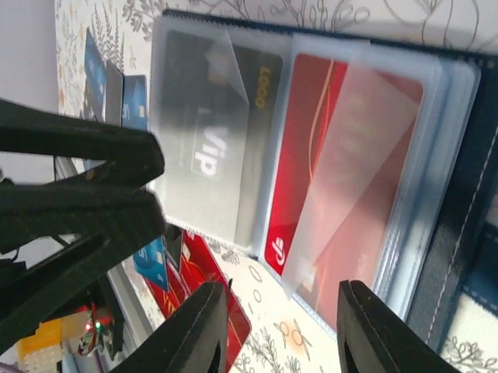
With the black VIP card @ (213, 127) as the fixed target, is the blue card @ (151, 256) moved down or up in the image?
up
Is the blue card @ (151, 256) positioned nearer to the camera than the black VIP card @ (213, 127), or farther away from it? Answer with closer or farther.
farther
gripper close to the blue card @ (151, 256): should it move right or left to line up?
left
Need to move the gripper away from the black VIP card @ (213, 127) — which way sideways should it go?
right
